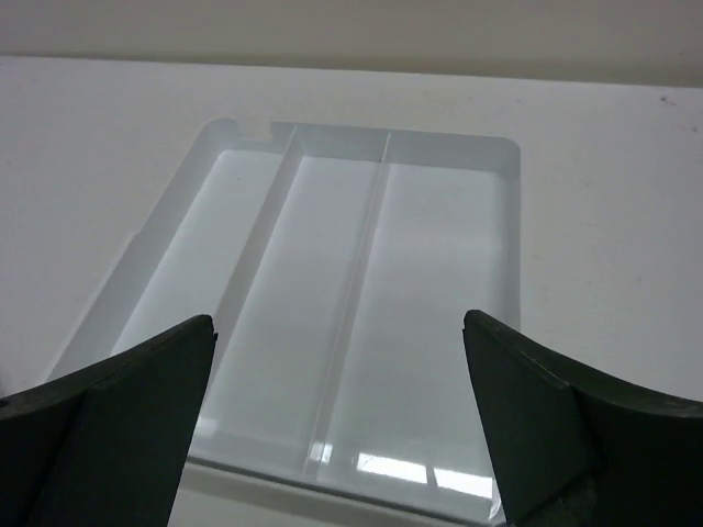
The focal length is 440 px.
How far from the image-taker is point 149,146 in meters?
0.414

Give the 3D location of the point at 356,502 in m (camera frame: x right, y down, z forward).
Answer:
(0.001, 0.125, 0.228)

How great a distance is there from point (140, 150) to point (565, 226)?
381mm

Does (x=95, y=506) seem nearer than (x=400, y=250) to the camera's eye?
Yes

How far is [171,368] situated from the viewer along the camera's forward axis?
114mm

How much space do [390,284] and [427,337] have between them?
0.046 meters

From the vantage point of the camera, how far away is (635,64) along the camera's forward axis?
0.400 m

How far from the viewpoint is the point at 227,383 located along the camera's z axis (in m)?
0.271

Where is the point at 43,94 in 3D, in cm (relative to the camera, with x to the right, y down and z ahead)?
(-35.0, -19.4, 48.4)

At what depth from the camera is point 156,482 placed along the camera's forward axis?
10.5cm

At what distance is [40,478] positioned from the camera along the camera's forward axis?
0.067 meters

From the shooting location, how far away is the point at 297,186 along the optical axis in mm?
359

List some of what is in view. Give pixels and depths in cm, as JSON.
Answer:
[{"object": "tray", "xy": [397, 141], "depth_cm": 35.3}]

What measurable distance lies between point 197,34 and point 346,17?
174mm

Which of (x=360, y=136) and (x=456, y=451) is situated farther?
(x=360, y=136)

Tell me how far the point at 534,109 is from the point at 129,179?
1.226ft

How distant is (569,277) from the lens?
295 mm

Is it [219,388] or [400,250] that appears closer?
[219,388]
